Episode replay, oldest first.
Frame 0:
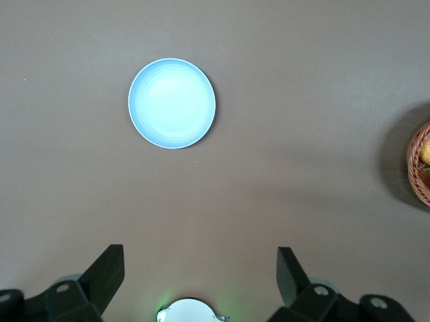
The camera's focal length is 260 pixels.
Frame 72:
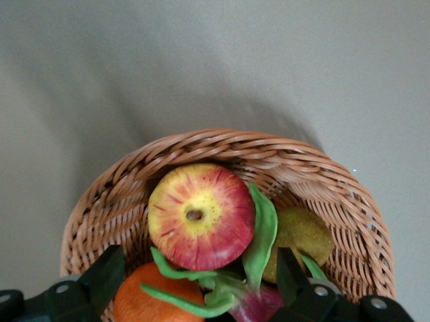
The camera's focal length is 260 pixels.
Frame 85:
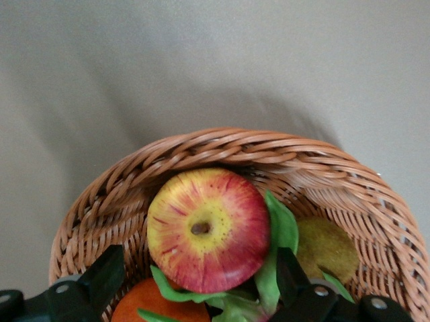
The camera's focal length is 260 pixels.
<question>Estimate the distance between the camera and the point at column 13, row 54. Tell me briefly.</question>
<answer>Roughly 0.179 meters.</answer>
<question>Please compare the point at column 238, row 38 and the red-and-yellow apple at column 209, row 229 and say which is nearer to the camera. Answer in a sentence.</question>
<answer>Pretty sure it's the red-and-yellow apple at column 209, row 229.</answer>
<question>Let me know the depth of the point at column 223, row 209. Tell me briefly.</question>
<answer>Estimated at 0.136 meters.</answer>
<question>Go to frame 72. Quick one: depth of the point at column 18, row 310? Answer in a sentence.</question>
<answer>It's roughly 0.096 meters from the lens.</answer>
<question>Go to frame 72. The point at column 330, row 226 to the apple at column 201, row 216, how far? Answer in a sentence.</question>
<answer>It's about 0.110 meters.</answer>
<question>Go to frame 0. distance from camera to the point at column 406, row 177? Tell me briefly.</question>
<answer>0.605 meters.</answer>
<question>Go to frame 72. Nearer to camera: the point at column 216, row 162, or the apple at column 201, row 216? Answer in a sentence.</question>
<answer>The apple at column 201, row 216 is nearer the lens.</answer>
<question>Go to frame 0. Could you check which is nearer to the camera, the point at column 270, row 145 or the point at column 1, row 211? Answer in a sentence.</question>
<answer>The point at column 270, row 145 is closer to the camera.</answer>
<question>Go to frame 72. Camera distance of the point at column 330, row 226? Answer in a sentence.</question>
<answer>Its depth is about 0.204 meters.</answer>
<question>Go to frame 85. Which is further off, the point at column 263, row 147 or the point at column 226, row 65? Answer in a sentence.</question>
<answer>The point at column 226, row 65 is farther.</answer>
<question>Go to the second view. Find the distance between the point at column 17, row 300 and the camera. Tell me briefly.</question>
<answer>Close to 0.096 meters.</answer>
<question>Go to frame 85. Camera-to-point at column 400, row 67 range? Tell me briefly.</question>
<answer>0.180 meters, roughly.</answer>
